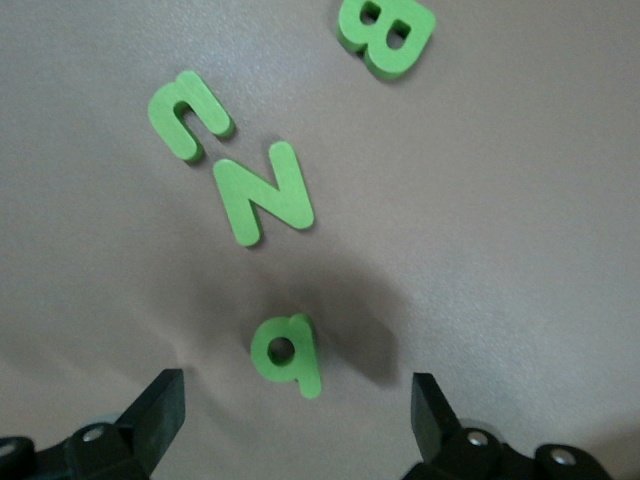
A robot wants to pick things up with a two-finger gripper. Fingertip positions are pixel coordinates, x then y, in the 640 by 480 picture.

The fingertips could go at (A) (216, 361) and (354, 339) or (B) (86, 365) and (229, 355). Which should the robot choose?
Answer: A

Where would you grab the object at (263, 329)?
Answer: [[228, 371], [345, 343]]

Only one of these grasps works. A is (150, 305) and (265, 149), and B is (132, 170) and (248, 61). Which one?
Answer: B

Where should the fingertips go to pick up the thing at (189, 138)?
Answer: [[143, 160], [241, 76]]

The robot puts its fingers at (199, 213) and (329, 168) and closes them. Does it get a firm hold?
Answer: Yes

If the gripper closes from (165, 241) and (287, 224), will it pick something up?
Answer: No

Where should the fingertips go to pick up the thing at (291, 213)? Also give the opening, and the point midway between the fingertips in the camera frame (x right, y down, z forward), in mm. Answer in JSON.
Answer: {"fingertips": [[198, 215], [332, 173]], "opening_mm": 52, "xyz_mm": [-21, -18, 143]}

